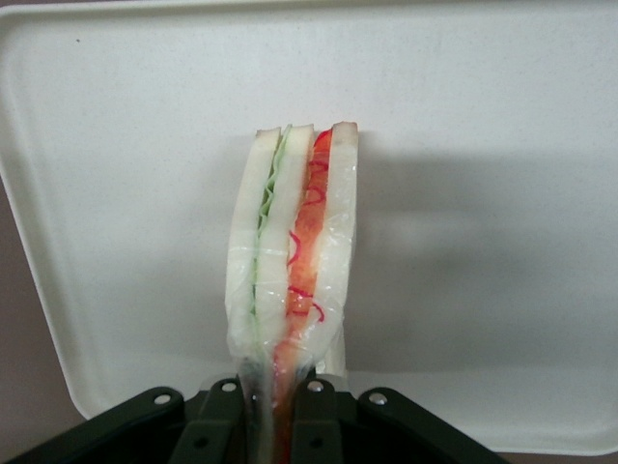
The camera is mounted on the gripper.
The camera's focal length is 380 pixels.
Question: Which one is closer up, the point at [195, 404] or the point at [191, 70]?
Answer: The point at [195, 404]

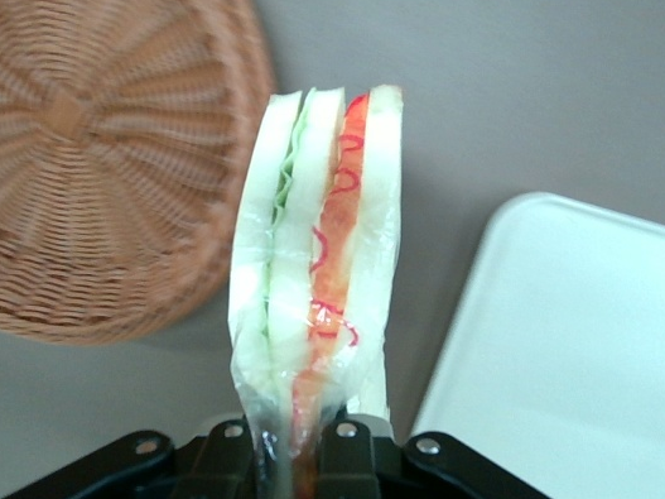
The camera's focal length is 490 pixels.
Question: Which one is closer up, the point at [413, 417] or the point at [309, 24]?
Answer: The point at [309, 24]

